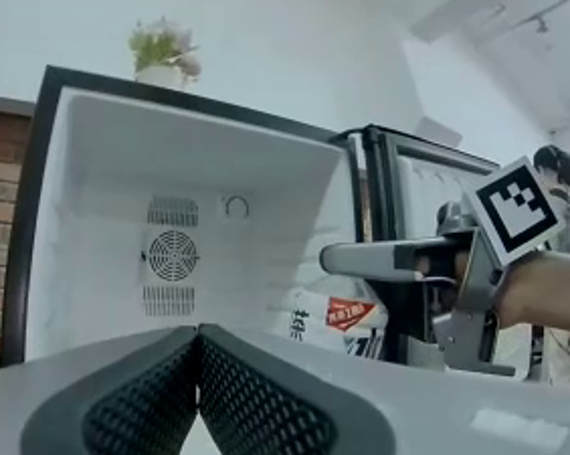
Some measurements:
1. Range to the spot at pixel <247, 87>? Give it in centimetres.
93.4 cm from the camera.
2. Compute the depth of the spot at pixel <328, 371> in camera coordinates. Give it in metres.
Around 0.081 m.
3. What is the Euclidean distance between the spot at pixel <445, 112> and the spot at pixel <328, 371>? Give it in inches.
Close to 62.6 in.
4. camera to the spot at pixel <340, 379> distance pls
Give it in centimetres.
7.7 cm.
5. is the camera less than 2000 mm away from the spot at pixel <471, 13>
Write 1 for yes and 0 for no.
1
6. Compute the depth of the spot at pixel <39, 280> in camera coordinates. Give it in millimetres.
I'd say 205 mm.
